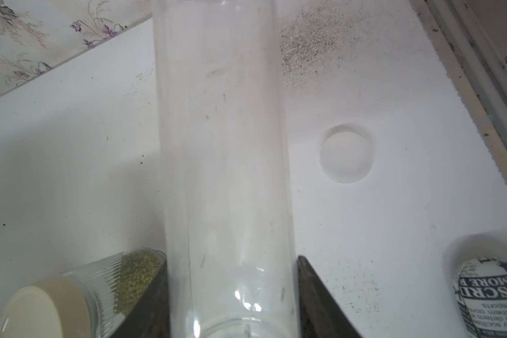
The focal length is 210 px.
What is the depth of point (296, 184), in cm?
26.6
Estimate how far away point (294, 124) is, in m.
0.281
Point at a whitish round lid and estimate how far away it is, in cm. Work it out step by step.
Pixel: (46, 309)
Endpoints: (5, 307), (87, 307)
Size in pixels = 87 - 5 = 82 px
Real size ≈ 6.8 cm
Depth = focal length × real size / size in pixels = 210 × 6.8 / 82 = 17.4 cm
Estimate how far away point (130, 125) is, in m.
0.360
